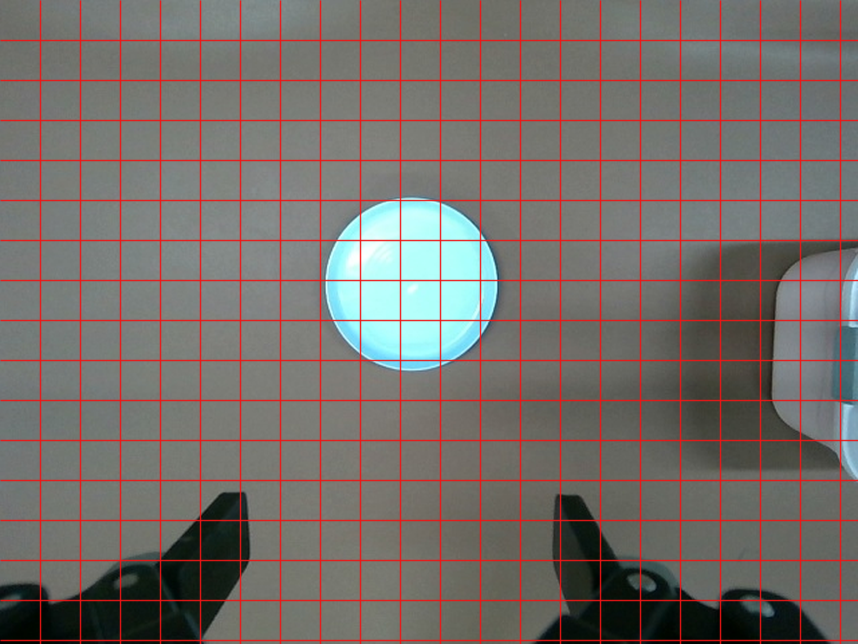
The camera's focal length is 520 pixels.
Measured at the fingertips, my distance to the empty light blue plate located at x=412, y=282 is 0.422 metres.
